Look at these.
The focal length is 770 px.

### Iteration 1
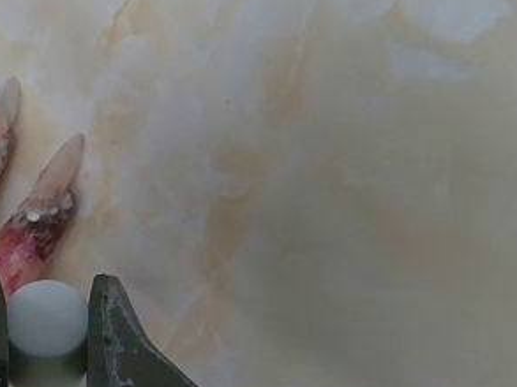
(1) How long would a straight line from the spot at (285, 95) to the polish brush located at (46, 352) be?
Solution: ~7.0 centimeters
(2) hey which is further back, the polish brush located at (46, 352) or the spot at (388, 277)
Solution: the spot at (388, 277)

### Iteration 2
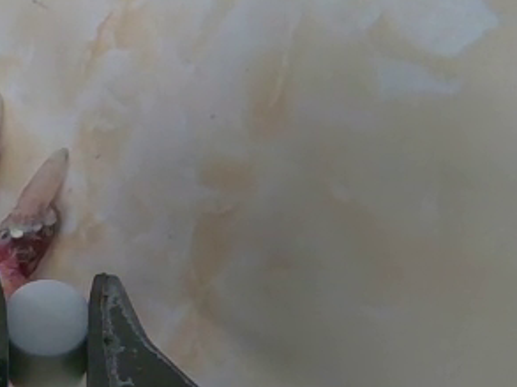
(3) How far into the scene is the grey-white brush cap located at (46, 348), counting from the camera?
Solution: ~11.9 centimeters

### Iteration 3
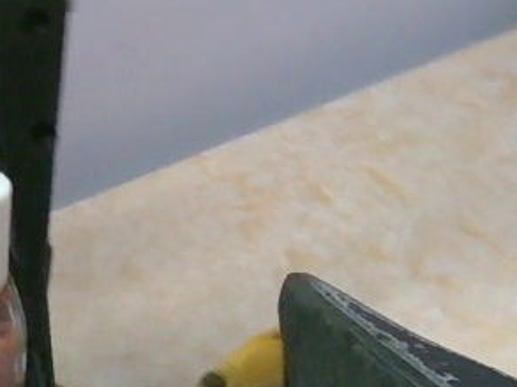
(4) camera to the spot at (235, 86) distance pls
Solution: ~84.0 centimeters
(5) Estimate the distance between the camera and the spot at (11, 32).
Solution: ~19.9 centimeters
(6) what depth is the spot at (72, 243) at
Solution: ~69.4 centimeters
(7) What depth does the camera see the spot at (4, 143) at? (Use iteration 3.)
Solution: ~20.5 centimeters
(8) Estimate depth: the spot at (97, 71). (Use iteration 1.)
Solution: ~17.3 centimeters
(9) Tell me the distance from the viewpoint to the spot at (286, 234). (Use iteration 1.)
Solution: ~16.0 centimeters
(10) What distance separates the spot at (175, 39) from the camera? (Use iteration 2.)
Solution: ~16.2 centimeters
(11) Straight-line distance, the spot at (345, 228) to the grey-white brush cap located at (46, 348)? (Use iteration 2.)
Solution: ~6.2 centimeters
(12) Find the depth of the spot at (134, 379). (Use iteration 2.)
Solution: ~9.2 centimeters
